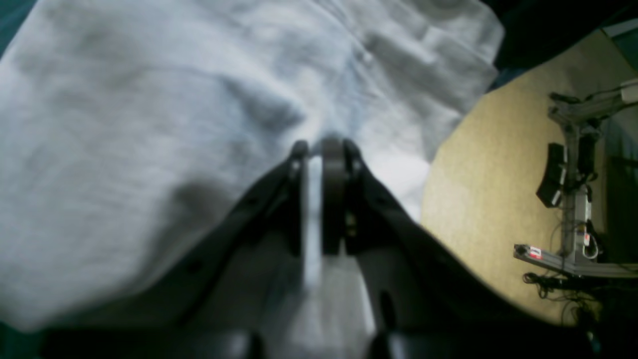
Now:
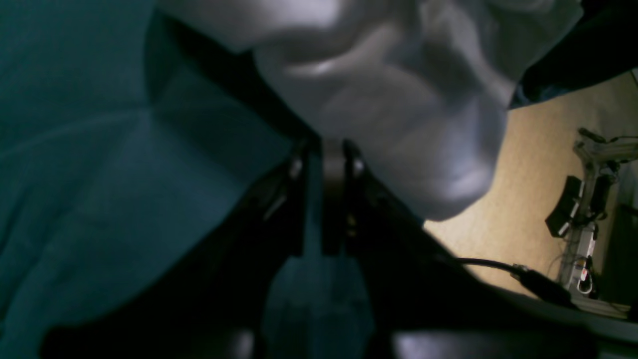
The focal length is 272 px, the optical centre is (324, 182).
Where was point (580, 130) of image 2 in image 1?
[551, 96]
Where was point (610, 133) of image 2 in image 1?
[584, 91]
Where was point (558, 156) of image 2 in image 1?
[535, 127]
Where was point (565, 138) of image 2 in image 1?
[538, 107]
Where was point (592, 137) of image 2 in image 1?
[565, 100]
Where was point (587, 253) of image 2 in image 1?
[585, 217]
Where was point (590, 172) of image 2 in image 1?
[571, 135]
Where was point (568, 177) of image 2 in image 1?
[549, 145]
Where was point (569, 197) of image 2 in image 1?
[555, 164]
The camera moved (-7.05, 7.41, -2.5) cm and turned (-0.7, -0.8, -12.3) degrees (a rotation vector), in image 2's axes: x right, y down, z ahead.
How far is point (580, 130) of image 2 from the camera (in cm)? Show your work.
In image 1: (551, 96)
Lens distortion: small
Corrected for the turn = (551, 96) rotated by (0.7, 0.8, 12.3) degrees = (572, 143)
Shift in y = 143 − 130 = 13 px
Pixels from centre = 143 − 182 = -39 px
Depth = (focal length × move down − pixels from centre × move ahead) ÷ shift = (272 × 7.41 − (-39) × (-2.5)) ÷ 13 = (2015.52 − 97.5) ÷ 13 = 1918.02 ÷ 13 = 147.5 cm
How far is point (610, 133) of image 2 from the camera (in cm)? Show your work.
In image 1: (584, 91)
Lens distortion: too large to triangulate
Depth by eye ≈ 156.3 cm
